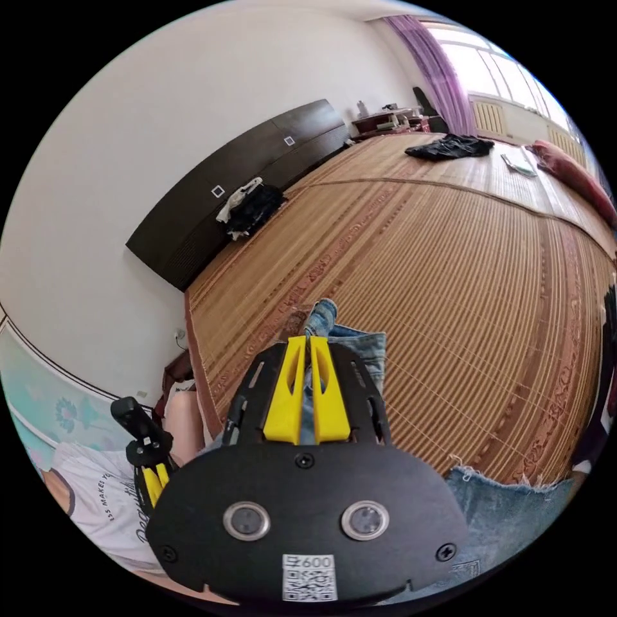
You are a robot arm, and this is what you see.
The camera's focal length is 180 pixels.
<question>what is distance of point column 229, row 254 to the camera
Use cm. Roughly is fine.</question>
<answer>112 cm</answer>
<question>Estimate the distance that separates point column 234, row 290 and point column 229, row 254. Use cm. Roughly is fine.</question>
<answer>47 cm</answer>
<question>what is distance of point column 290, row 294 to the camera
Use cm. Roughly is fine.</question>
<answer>59 cm</answer>
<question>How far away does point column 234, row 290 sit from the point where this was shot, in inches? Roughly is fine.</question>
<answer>31 in</answer>
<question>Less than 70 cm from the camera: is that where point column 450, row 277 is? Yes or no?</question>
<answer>Yes</answer>
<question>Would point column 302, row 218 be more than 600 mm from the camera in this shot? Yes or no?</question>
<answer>Yes</answer>
